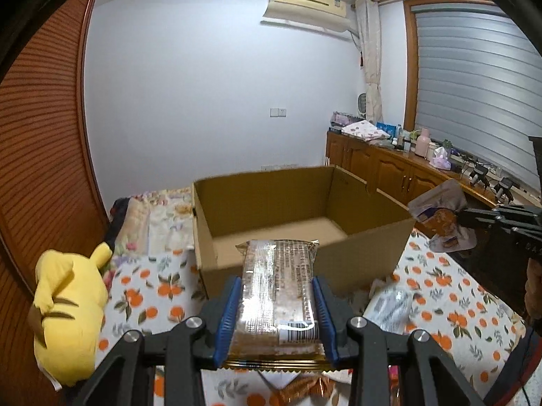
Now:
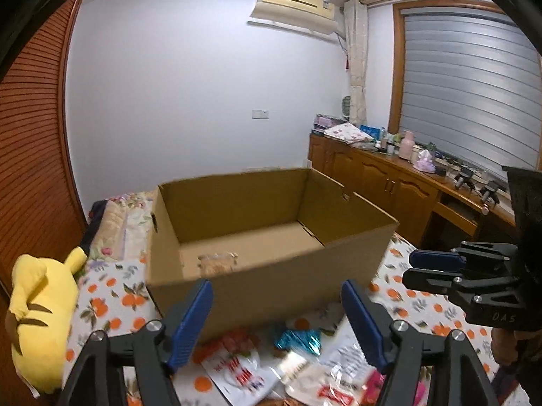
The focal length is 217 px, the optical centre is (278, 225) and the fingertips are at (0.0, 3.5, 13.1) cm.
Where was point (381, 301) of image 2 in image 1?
[402, 289]
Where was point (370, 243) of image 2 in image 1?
[392, 235]
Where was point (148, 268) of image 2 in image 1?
[197, 254]
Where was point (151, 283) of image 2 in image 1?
[202, 267]
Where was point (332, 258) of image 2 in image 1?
[357, 249]
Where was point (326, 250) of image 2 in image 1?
[352, 241]
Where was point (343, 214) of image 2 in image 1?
[367, 209]
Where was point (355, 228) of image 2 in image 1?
[378, 221]
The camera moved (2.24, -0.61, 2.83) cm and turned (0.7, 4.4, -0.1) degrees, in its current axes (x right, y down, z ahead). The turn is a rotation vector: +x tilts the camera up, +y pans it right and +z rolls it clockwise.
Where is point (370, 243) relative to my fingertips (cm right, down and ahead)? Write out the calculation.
In image 1: (392, 235)
Lens distortion: too large to triangulate
Estimated depth ≈ 24.9 cm
Right of the camera ≈ 11.3 cm
Down from the camera ≈ 2.2 cm
From the fingertips = (right, down, depth) - fingertips = (11.3, 2.2, 24.9) - (0.0, 3.5, 13.1) = (11.3, -1.3, 11.8) cm
Between the fingers? no
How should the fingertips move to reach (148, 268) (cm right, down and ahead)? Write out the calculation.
In image 1: (197, 254)
Lens distortion: too large to triangulate
Estimated depth ≈ 16.2 cm
Right of the camera ≈ -11.3 cm
Down from the camera ≈ 3.8 cm
From the fingertips = (right, down, depth) - fingertips = (-11.3, 3.8, 16.2) - (0.0, 3.5, 13.1) = (-11.3, 0.3, 3.1) cm
Between the fingers? no
